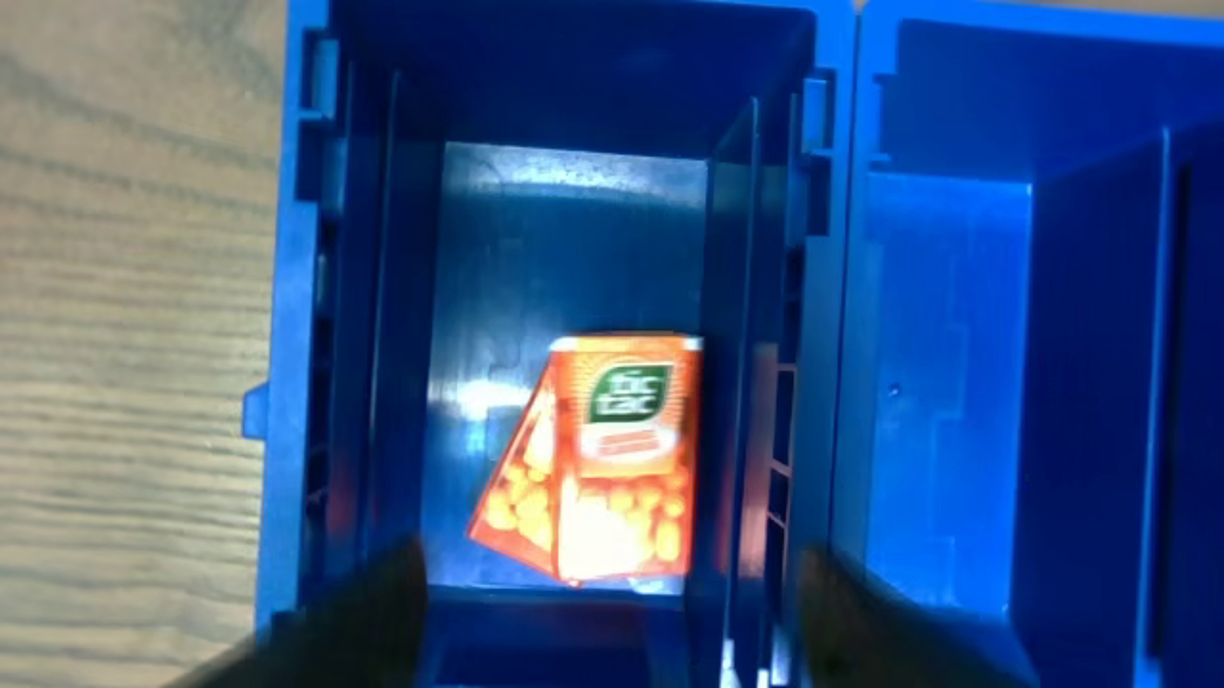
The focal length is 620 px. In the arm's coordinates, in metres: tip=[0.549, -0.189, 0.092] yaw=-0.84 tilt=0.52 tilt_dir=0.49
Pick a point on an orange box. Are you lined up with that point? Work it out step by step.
Orange box: at (603, 459)
Where the gripper would land: (584, 502)
Offset right in the picture ≈ 0.004 m
Offset up in the picture ≈ 0.010 m
Picture right, in the arm's axes = (cos(yaw), sin(yaw)) = (cos(-0.84), sin(-0.84)) = (0.667, -0.745)
Picture up, in the arm's axes = (-sin(yaw), cos(yaw)) = (0.745, 0.667)
Move = offset right · picture right + offset up · picture up = 0.004 · (0.667, -0.745) + 0.010 · (0.745, 0.667) = (0.010, 0.004) m
Target = tip + move = (0.549, -0.189) + (0.010, 0.004) = (0.559, -0.185) m
Length of the move = √(0.010² + 0.004²) = 0.011 m
Lined up (within 0.02 m)? 0.011 < 0.02, so yes
